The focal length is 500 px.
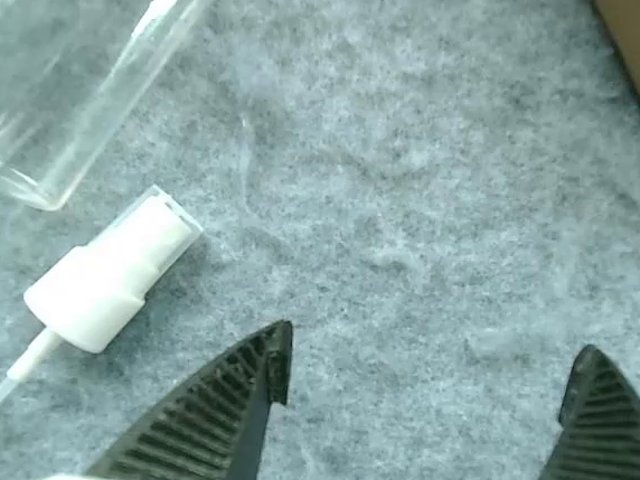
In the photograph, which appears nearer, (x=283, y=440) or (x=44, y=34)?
(x=283, y=440)

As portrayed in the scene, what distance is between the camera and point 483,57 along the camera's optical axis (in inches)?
5.79

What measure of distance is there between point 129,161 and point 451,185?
92 millimetres

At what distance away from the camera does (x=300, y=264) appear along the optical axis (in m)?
0.140

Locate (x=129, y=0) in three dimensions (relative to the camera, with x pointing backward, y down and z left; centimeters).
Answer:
(-15.4, -7.2, 5.7)

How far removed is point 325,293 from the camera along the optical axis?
0.454ft

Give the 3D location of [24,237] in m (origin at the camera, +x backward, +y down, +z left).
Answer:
(-0.143, -0.001, 0.082)

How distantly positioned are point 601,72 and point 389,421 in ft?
0.381

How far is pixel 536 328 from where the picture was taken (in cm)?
13.5

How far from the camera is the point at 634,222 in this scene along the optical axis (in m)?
0.139

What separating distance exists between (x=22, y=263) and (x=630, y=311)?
167 millimetres

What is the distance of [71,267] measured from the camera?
11.8cm

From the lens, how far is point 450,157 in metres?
0.143

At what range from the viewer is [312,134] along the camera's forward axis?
145 mm

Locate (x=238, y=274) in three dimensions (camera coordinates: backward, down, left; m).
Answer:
(-0.140, 0.010, 0.022)

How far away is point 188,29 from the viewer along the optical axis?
151 millimetres

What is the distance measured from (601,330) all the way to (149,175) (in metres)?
0.132

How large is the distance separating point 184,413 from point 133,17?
12.0 cm

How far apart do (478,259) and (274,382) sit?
0.067m
